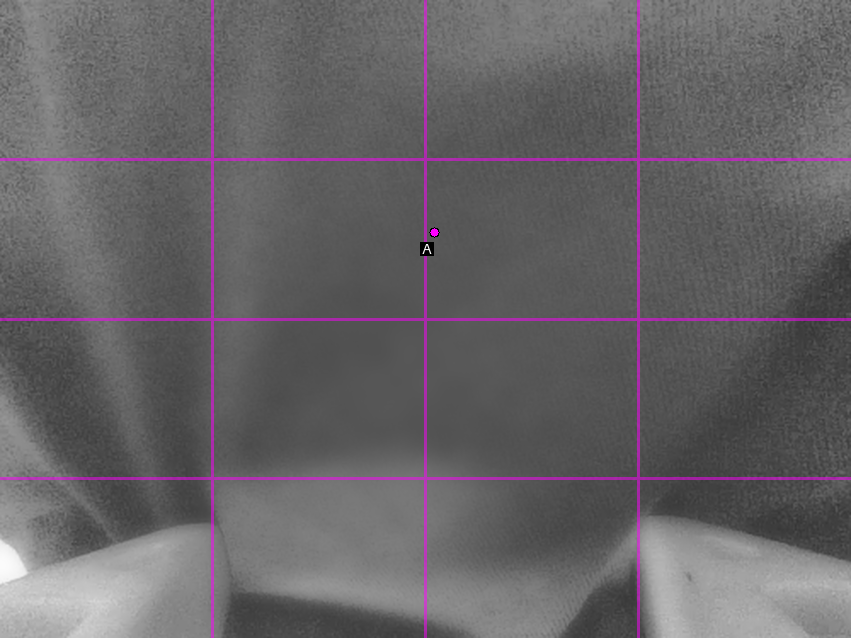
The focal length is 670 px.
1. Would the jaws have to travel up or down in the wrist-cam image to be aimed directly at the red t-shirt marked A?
Up
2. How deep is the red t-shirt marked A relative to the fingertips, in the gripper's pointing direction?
0.6 inches
